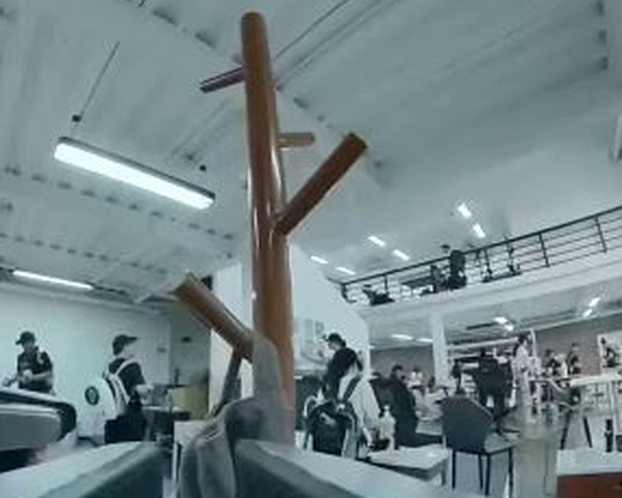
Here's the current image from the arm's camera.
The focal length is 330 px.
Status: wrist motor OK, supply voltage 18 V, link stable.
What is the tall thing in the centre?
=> It is a brown post with angled pegs, like a coat rack.
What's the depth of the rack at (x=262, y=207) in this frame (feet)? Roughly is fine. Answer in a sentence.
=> I'd say 1 foot.
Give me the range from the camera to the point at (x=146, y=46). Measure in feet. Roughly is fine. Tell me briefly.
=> Depth: 5 feet.
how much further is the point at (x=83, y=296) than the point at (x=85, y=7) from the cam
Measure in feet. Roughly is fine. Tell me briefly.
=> Roughly 10 feet farther from the camera.
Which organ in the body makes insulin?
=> The pancreas
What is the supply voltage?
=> 18 V
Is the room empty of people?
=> No, several people are there.
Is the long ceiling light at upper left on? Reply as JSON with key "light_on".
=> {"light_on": true}
